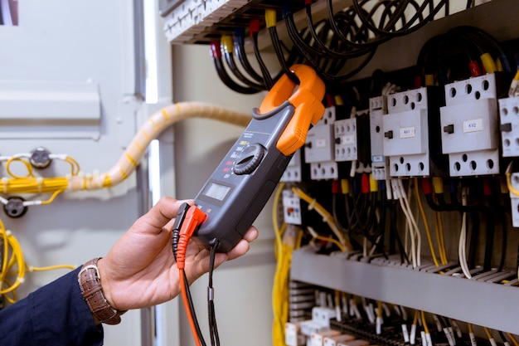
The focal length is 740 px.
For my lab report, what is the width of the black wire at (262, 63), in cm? about 0.7 cm
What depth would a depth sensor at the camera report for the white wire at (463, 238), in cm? about 87.0 cm
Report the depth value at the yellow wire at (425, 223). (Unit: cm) about 93.6 cm
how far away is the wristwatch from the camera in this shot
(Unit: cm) about 85.7 cm
